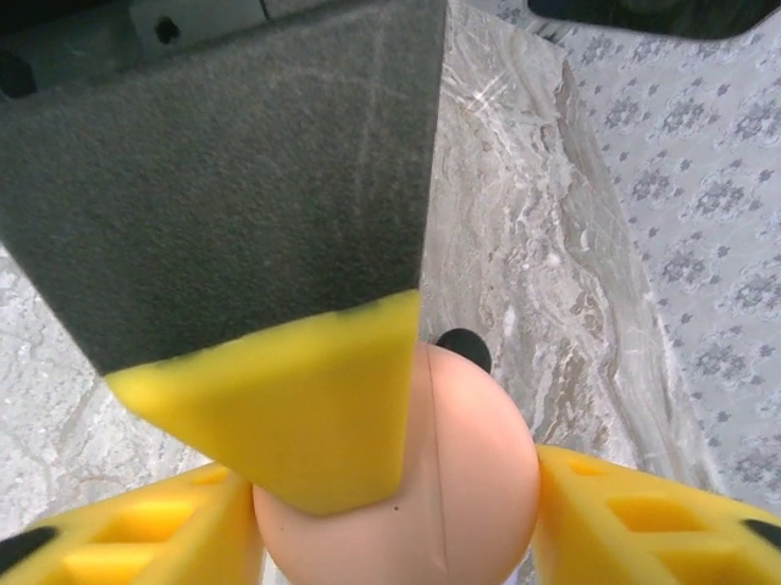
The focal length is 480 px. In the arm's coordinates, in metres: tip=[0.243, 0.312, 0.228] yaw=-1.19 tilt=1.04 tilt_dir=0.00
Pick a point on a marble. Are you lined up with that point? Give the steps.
Marble: pixel (532, 265)
Going straight down, the gripper lands at: (397, 472)
Error right in the image ≈ 0.284 m
Error up in the image ≈ 0.229 m
Image right, in the arm's axes = (cos(yaw), sin(yaw)) = (cos(-1.19), sin(-1.19)) = (0.372, -0.928)
Image up, in the arm's axes = (-sin(yaw), cos(yaw)) = (0.928, 0.372)
Move = error right × image right + error up × image up = 0.284 × (0.372, -0.928) + 0.229 × (0.928, 0.372) = (0.318, -0.178) m
Goal = tip + move = (0.243, 0.312) + (0.318, -0.178) = (0.561, 0.134) m
Length of the move = √(0.318² + (-0.178)²) = 0.364 m
Lined up (within 0.02 m)? 0.364 ≥ 0.02, so no
